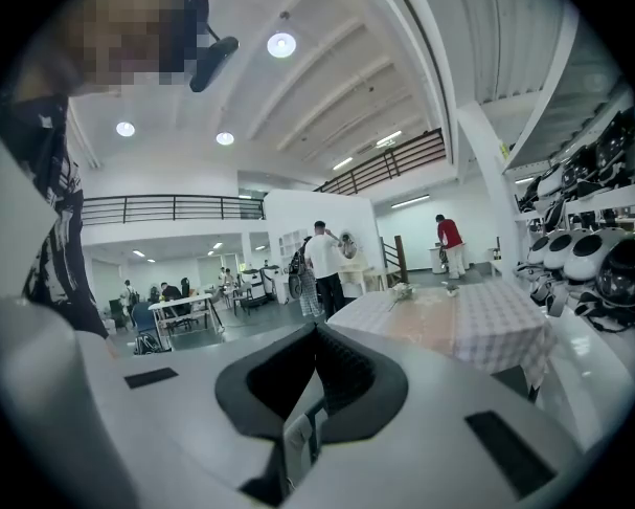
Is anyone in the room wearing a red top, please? Yes, someone is.
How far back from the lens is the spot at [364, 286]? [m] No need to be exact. 2.7
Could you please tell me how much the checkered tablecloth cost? I'm sorry, but the photo can't show what the tablecloth cost.
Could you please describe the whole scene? This is a wide, fisheye view of a bright, high-ceilinged indoor space with white walls and an upper level with railings. Several people are standing or sitting around the room, with a cloth-covered table to the right and shelves of black and white rounded equipment along the right side. A dark gripper on a pale base is in the foreground, and a person in dark patterned clothing is close by on the left.
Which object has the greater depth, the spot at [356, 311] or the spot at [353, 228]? spot at [353, 228]
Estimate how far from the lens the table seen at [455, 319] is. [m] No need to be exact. 0.6
